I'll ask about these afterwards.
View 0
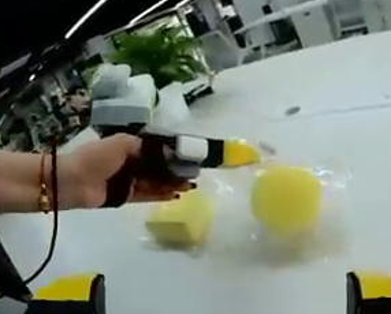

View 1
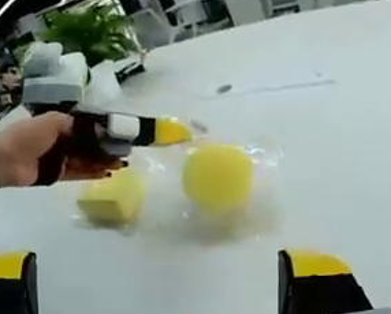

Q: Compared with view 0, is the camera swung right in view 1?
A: Yes.
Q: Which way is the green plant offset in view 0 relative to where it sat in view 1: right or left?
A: Right.
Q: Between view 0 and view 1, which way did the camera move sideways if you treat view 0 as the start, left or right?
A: Right.
